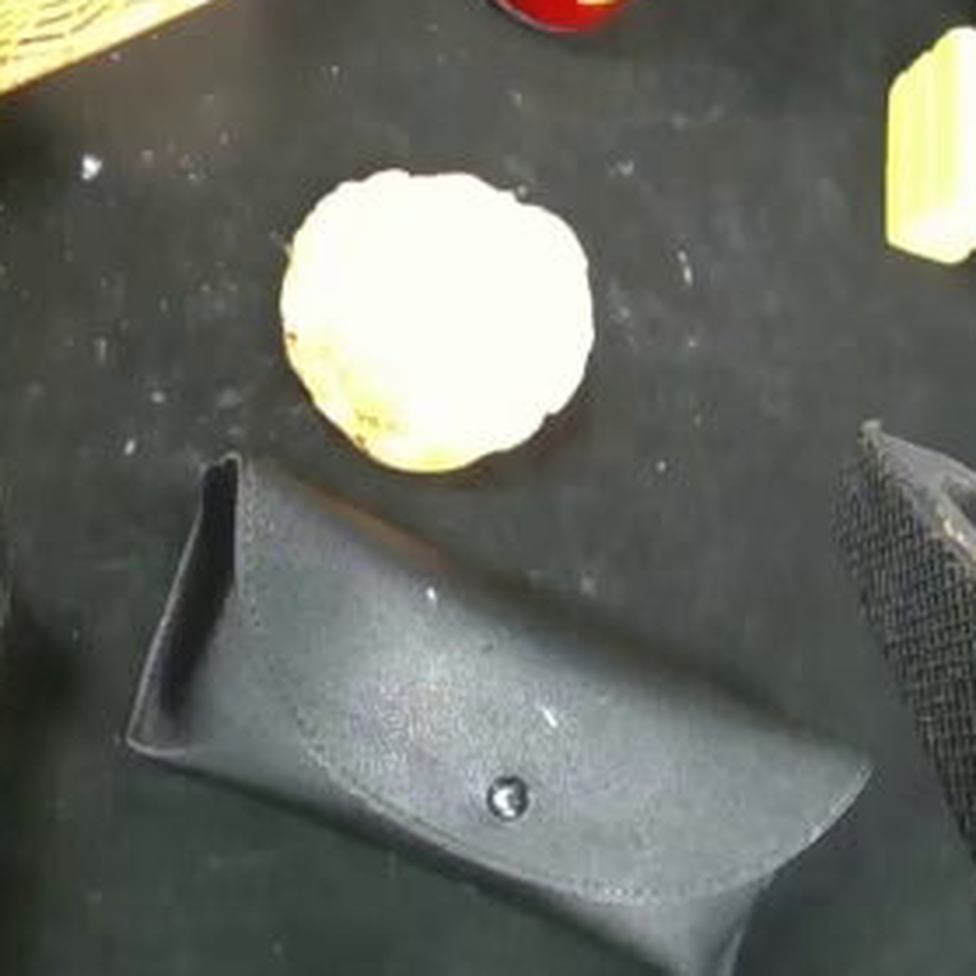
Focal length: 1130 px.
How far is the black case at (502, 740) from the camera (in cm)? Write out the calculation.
Physical size ≈ 15.8 cm
Edges: (170, 594), (782, 863)
Size in the image = √((782 - 170)² + (863 - 594)²) = 669 px
Depth = focal length · physical size / size in the image = 1130 · 15.8 / 669 = 26.7 cm
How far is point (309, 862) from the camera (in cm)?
26.6
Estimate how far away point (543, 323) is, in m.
0.270
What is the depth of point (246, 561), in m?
0.245
